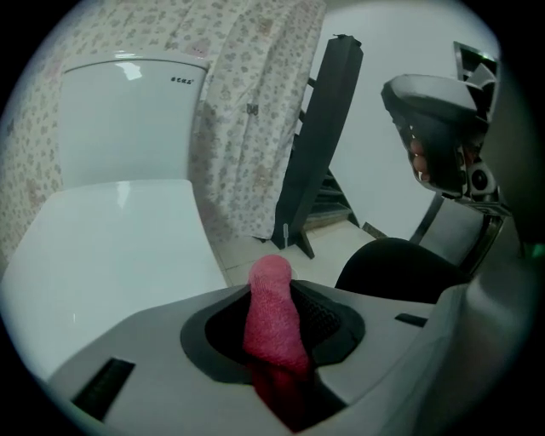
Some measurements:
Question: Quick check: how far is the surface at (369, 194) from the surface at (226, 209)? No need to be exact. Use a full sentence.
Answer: The estimated distance from the surface at (226, 209) to the surface at (369, 194) is 6 feet.

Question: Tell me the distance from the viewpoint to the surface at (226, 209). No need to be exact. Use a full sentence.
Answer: The surface at (226, 209) sits 2 feet from the camera.

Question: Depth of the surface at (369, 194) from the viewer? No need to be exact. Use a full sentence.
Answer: The estimated depth of the surface at (369, 194) from the camera is 5 feet.

